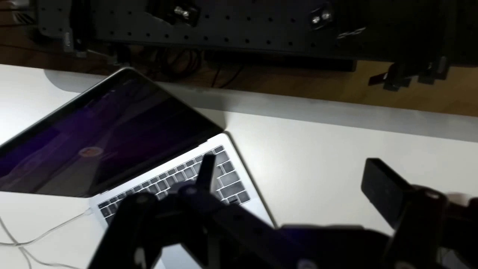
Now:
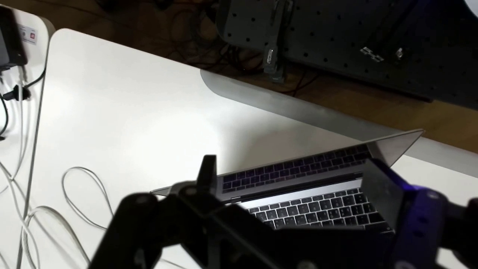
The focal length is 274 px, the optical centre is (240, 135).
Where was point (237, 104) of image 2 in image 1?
hidden
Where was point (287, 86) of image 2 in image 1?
[219, 82]
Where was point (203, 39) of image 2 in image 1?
[132, 52]
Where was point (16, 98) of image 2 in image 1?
out of view
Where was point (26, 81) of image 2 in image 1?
out of view
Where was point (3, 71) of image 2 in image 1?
out of view
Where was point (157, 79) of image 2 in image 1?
[8, 87]
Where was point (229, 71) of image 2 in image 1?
[162, 78]
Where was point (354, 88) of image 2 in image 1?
[281, 72]
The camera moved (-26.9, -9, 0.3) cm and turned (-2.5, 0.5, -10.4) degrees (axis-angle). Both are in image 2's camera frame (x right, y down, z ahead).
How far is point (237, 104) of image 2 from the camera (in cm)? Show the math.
Same point in image 1: hidden, so can't triangulate
Estimated depth ≈ 48.9 cm
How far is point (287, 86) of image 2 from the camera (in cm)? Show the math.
Same point in image 1: (219, 82)
Lens distortion: small
Without the rotation = (219, 82) rotated by (2.5, -0.5, 10.4) degrees = (227, 66)
Parallax in x = 227 − 287 = -60 px
Pixels from centre = 227 − 240 = -13 px
Depth = (focal length × move right − pixels from centre × move ahead) / parallax = (274 × (-26.9) − (-13) × 0.3) / (-60) = (-7370.6 − (-3.9)) / (-60) = -7366.7 / (-60) = 122.8 cm
